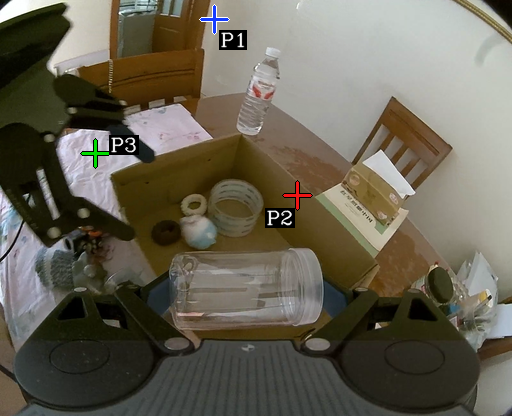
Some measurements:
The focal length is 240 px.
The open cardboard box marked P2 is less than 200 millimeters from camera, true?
no

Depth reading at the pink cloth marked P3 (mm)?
It's 403 millimeters away.

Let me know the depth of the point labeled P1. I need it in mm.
It's roughly 1476 millimeters from the lens.

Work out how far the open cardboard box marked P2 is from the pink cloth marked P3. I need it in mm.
About 401 millimeters.

